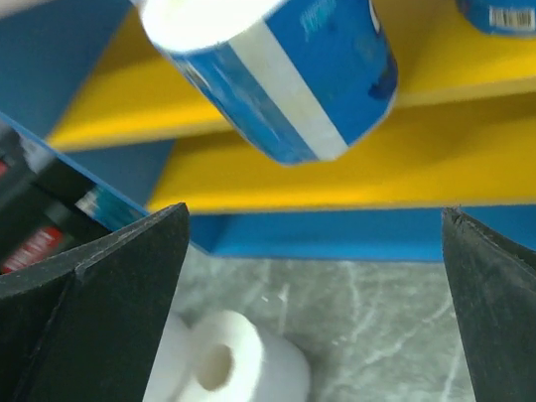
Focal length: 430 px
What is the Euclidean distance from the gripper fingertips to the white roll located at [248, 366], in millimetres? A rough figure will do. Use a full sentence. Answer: From the end effector fingertips to the white roll located at [248, 366] it is 294mm.
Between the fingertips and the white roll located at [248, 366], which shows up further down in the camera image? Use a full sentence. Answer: In the camera image, the white roll located at [248, 366] appears further down.
